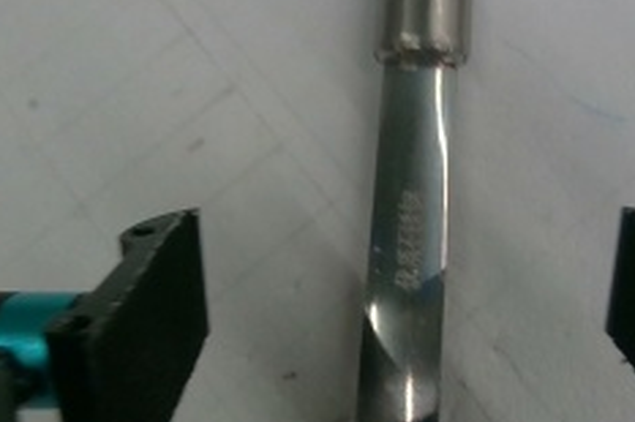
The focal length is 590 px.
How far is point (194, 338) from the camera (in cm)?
9.3
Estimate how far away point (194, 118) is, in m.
0.146
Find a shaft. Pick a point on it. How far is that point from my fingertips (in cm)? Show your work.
Where the fingertips would meet: at (392, 257), depth ≈ 11.2 cm
Shaft: at (423, 42), depth ≈ 13.3 cm
Forward = object depth - fingertip depth = 13.3 - 11.2 = 2.1 cm
Right of the fingertips ≈ 0.9 cm
Down from the fingertips ≈ -4.7 cm
Straight-line distance = √(forward² + right² + down²) = √(2.1² + 0.9² + (-4.7)²) = 5.2 cm
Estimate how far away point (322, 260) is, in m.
0.138
